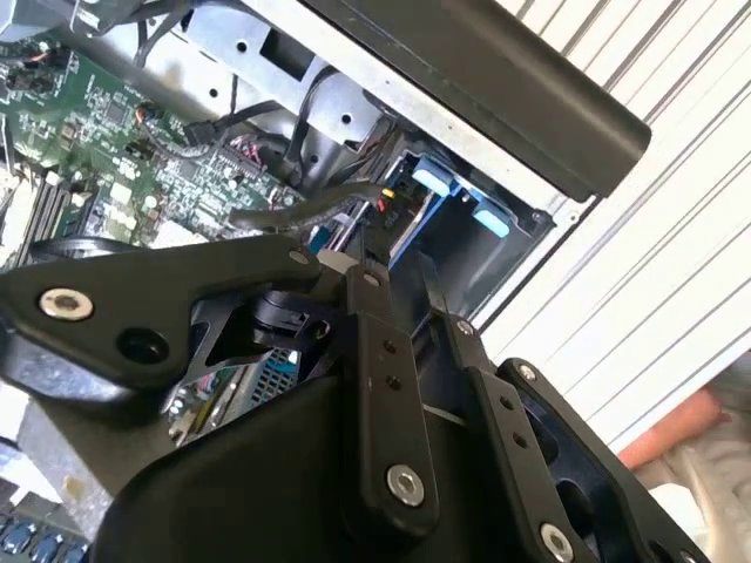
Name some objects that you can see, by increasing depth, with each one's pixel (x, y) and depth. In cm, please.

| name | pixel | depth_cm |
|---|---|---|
| black cable | [315, 211] | 17.5 |
| black cable | [302, 128] | 24.2 |
| black cable | [346, 171] | 25.2 |
| black cable | [232, 119] | 29.9 |
| black cable | [278, 143] | 31.4 |
| green circuit board | [76, 120] | 32.0 |
| black cable | [143, 127] | 32.2 |

